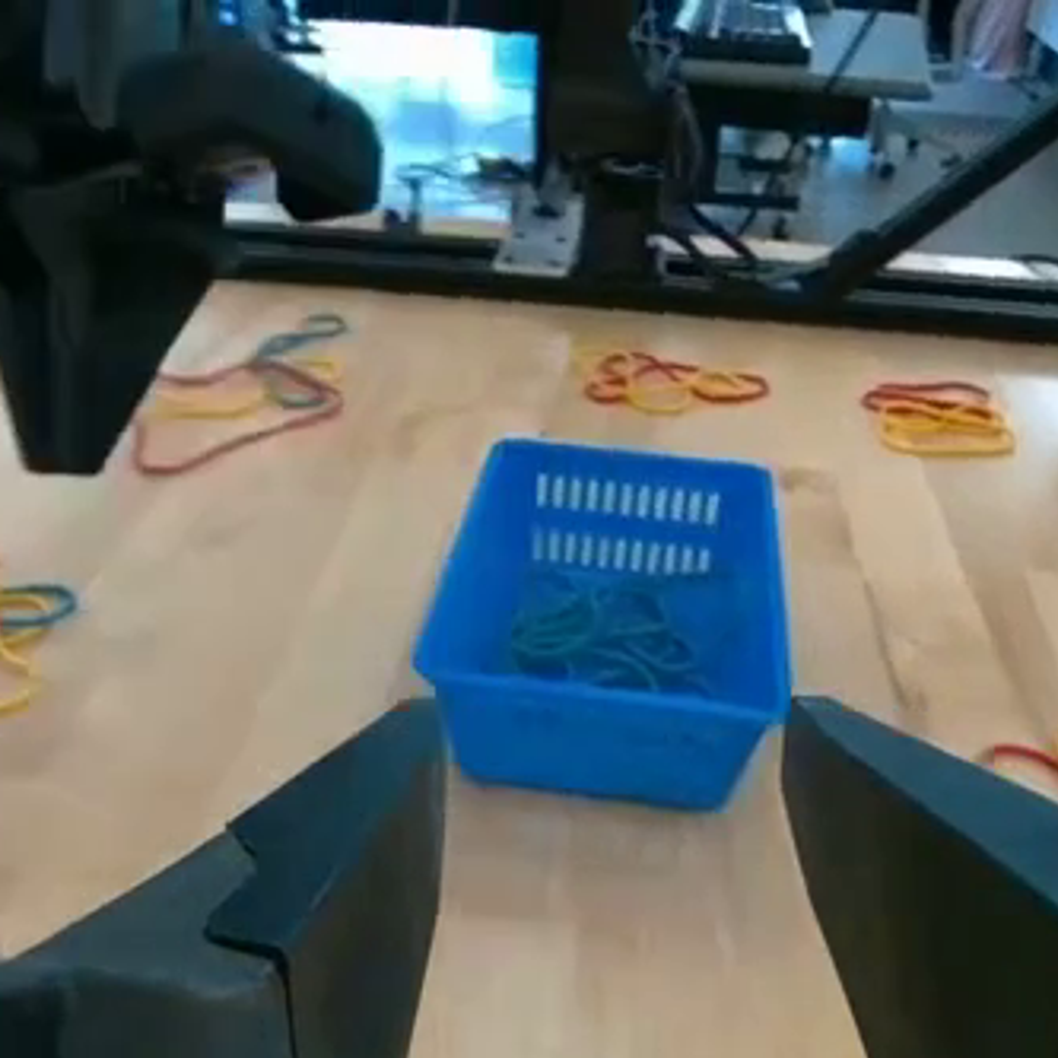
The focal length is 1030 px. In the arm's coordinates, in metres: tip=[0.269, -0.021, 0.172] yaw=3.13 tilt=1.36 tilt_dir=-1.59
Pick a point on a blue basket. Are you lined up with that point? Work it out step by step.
Blue basket: at (611, 605)
Spot straight below the gripper: below the image
Gap right in the image ≈ 0.034 m
Gap up in the image ≈ 0.269 m
Image right, in the arm's axes = (cos(yaw), sin(yaw)) = (cos(3.13), sin(3.13)) = (-1.000, 0.012)
Image up, in the arm's axes = (-sin(yaw), cos(yaw)) = (-0.012, -1.000)
Move = gap right · image right + gap up · image up = 0.034 · (-1.000, 0.012) + 0.269 · (-0.012, -1.000) = (-0.037, -0.269) m
New position = tip + move = (0.269, -0.021) + (-0.037, -0.269) = (0.232, -0.290) m
Distance to move = √((-0.037)² + (-0.269)²) = 0.272 m
Lined up (within 0.02 m)? 0.272 ≥ 0.02, so no
